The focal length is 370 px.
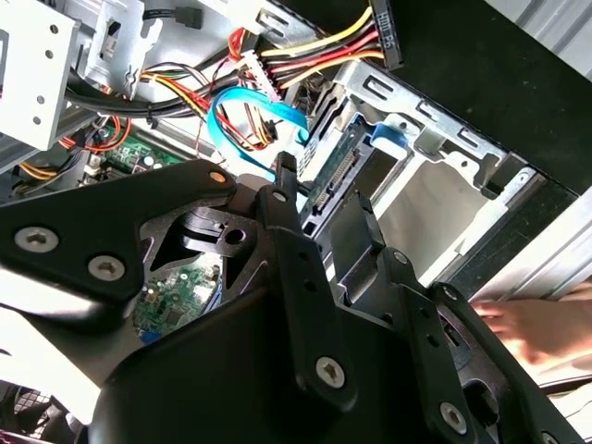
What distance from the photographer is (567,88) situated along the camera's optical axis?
136mm

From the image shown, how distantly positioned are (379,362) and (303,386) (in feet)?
0.089

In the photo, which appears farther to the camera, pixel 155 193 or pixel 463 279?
pixel 463 279

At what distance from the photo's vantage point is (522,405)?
88mm

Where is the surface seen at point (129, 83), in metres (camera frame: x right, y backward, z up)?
(-0.112, -0.245, 0.092)

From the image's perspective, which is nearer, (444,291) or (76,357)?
(76,357)

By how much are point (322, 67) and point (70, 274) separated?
0.107m

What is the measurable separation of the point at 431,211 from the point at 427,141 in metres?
0.088

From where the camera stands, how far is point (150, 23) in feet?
0.749

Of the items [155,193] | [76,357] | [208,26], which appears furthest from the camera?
[208,26]

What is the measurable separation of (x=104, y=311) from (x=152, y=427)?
0.022m

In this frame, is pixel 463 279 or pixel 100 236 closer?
pixel 100 236

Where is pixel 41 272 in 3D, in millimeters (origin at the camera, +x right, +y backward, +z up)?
(-42, -60, -9)

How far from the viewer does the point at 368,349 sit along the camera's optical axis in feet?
0.275

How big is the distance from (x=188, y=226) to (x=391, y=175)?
0.110 metres

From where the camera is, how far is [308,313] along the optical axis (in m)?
0.076

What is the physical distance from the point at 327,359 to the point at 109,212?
0.178ft

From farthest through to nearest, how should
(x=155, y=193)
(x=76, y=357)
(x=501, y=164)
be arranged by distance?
1. (x=501, y=164)
2. (x=155, y=193)
3. (x=76, y=357)

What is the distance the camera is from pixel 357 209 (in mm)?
146

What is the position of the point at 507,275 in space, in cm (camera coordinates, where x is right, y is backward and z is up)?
(23.5, -40.2, -6.1)

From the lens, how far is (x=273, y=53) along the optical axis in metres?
0.131

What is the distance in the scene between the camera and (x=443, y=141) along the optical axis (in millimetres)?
170

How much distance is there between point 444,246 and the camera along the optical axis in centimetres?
19.6
